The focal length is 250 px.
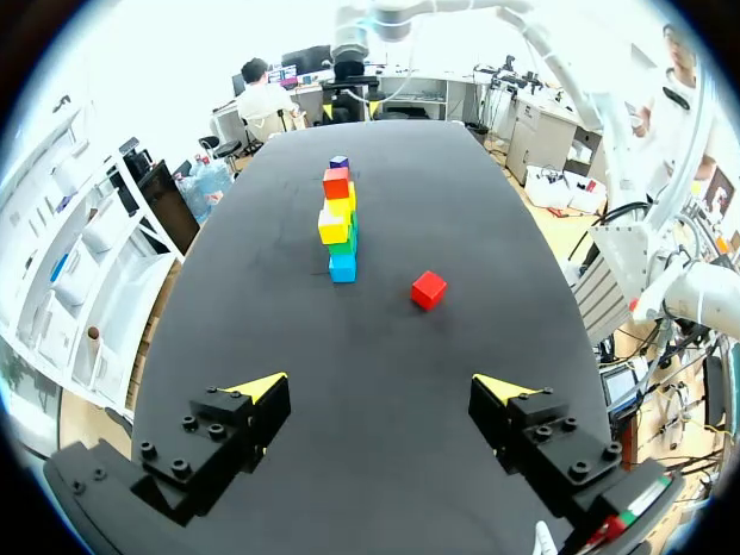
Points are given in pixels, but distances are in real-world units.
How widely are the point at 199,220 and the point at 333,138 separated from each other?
1759 millimetres

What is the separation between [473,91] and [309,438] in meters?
3.179

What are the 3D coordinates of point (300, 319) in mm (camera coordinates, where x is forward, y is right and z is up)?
(308, -88, -53)

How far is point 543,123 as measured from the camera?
1.309m

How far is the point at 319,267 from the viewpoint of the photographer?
359 mm

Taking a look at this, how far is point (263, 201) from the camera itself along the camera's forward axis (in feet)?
1.597

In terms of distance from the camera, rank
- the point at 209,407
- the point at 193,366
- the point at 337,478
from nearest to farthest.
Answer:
1. the point at 209,407
2. the point at 337,478
3. the point at 193,366

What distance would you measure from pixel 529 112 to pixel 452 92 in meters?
1.198

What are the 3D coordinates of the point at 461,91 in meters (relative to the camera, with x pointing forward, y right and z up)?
(2.178, 1.035, 2.185)

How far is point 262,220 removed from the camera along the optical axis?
1.459 ft

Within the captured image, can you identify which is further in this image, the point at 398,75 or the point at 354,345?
the point at 398,75

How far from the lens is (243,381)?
0.259 meters

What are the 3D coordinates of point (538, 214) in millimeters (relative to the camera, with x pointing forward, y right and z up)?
(1582, 1289, 498)

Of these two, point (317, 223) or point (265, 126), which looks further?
point (265, 126)

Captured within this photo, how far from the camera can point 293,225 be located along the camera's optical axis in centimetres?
42.4

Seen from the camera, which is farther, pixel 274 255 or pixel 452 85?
pixel 452 85

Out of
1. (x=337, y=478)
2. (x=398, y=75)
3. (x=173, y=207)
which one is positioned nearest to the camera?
(x=337, y=478)

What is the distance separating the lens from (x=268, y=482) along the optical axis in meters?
0.184

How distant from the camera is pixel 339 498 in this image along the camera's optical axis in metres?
0.175

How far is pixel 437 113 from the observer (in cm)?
248.0

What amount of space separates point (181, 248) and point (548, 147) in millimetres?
3014

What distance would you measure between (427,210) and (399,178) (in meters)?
0.123

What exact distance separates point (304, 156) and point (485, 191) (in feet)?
1.533
